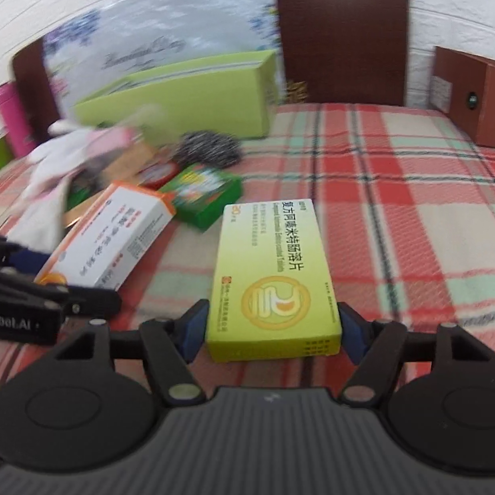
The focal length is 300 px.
[request] From this photo, how wide is the yellow-green carton at (273, 306)?
[reply] 55 mm
[request] Report the point-to-point distance between the yellow-green carton at (273, 306) and the pink bottle at (22, 143).
[reply] 744 mm
[request] Compute the depth of the yellow-green carton at (273, 306) in camera coordinates.
[reply] 127 mm
[request] Can you tell me whether the pink bottle or the plaid bedspread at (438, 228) is closer to the camera?
[reply] The plaid bedspread
